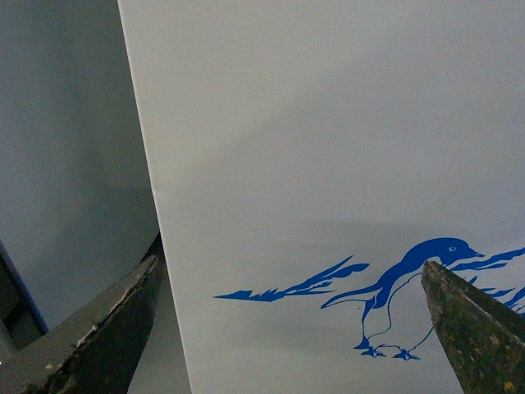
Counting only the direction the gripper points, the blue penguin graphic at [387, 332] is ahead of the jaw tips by 0.091 m.
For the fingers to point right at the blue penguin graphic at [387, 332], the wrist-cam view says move down.
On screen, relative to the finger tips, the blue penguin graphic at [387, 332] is lower.
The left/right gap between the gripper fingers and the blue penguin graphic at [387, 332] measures 0.089 m right.
